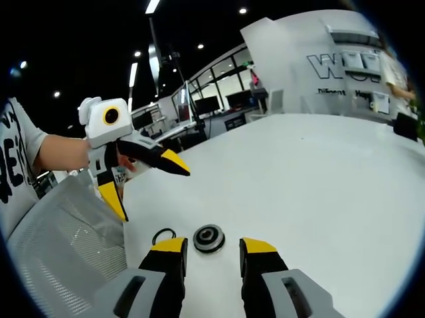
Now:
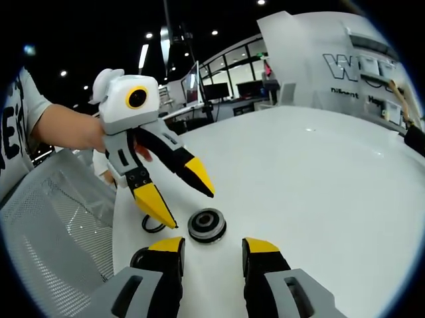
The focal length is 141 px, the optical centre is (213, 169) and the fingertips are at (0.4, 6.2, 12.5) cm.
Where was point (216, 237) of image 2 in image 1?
[216, 247]
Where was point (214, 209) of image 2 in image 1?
[213, 225]
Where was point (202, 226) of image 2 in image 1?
[205, 240]
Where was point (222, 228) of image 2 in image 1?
[221, 240]
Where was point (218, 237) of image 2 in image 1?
[219, 247]
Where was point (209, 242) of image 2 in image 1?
[211, 252]
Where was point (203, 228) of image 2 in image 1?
[205, 241]
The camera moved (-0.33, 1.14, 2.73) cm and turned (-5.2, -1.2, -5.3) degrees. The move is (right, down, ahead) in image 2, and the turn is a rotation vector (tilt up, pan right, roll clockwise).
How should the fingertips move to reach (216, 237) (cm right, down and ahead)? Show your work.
Match in image 1: (216, 247)
Lens distortion: too large to triangulate
Depth by eye ~ 13.2 cm
Right of the camera ~ 0.2 cm
Down from the camera ~ 6.9 cm
Offset = (right, down, depth) - fingertips = (0.2, 6.9, 13.2) - (0.4, 6.2, 12.5) = (-0.2, 0.7, 0.7) cm
Between the fingers? maybe
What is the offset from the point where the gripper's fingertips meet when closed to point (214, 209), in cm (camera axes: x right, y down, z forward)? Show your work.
Match in image 1: (213, 225)
Lens distortion: small
With the camera's turn undone = (213, 225) rotated by (5.2, 1.2, 5.3) degrees = (211, 211)
Parallax in x = 211 - 214 = -3 px, too small to triangulate
Depth by eye ~ 15.8 cm
Right of the camera ~ 0.0 cm
Down from the camera ~ 4.7 cm
Offset = (right, down, depth) - fingertips = (0.0, 4.7, 15.8) - (0.4, 6.2, 12.5) = (-0.4, -1.5, 3.3) cm
Between the fingers? no
